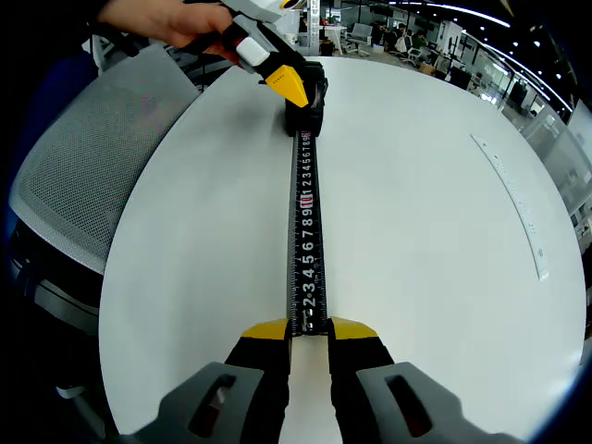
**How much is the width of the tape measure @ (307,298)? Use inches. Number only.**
0.9

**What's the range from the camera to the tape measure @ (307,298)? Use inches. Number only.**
4.6

